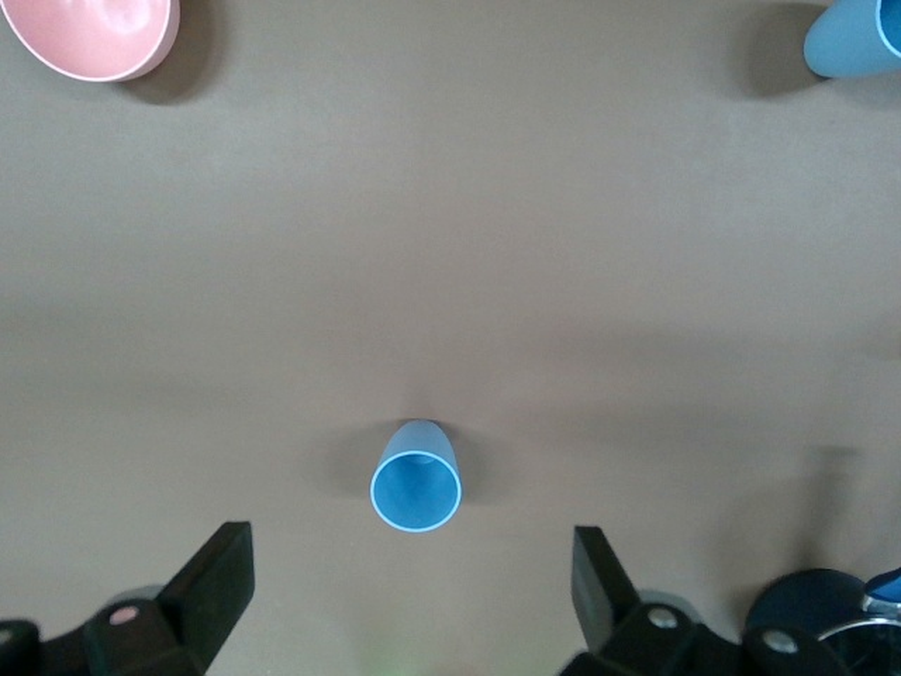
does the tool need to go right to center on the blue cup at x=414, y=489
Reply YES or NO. NO.
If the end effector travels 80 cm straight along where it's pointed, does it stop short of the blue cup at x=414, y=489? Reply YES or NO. NO.
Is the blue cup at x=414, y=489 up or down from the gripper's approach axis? Down.
